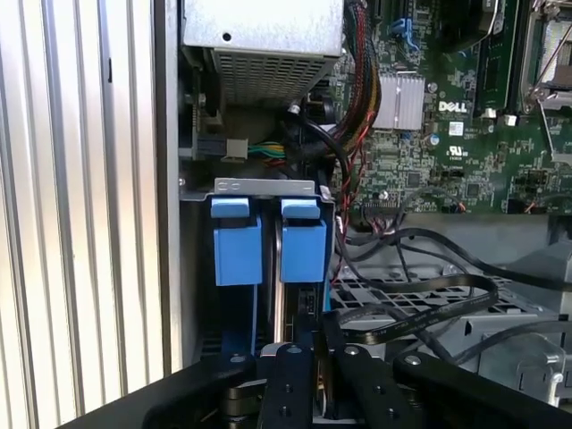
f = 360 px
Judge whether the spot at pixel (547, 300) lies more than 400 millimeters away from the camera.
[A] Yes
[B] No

B

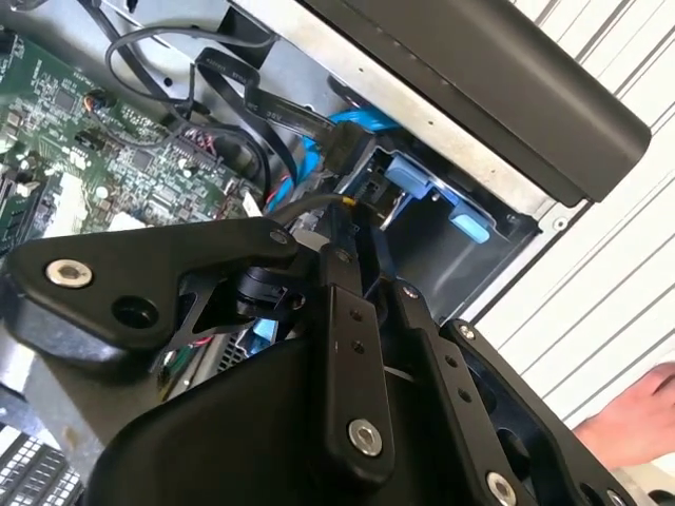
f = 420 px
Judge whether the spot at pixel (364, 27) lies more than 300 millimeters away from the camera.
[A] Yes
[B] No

B

